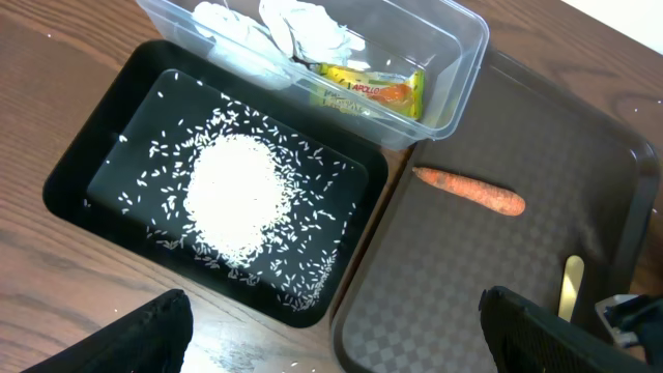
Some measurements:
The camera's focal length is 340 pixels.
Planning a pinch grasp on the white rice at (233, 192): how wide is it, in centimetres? I'd estimate 9.9 centimetres.
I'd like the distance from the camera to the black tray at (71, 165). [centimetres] The black tray at (71, 165) sits about 30.0 centimetres away.
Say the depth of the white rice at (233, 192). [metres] Looks like 0.346 metres.
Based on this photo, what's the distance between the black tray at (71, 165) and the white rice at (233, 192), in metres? Approximately 0.143 metres.
